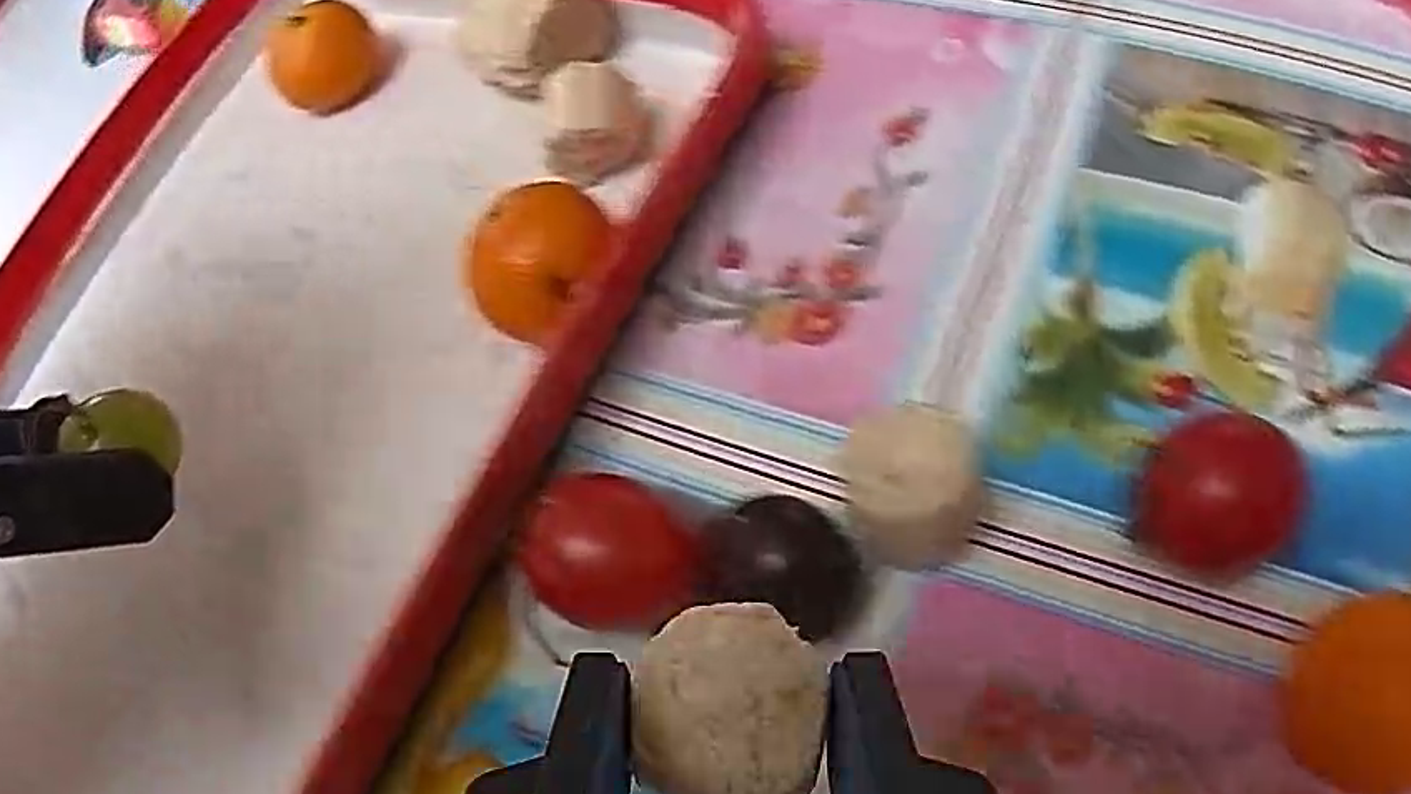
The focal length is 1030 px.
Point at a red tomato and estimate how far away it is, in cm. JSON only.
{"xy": [606, 556], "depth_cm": 18.2}
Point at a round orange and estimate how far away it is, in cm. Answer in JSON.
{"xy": [320, 54], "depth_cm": 27.5}
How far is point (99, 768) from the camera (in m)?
0.210
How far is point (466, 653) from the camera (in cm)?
20.8
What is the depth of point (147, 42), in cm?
190.2
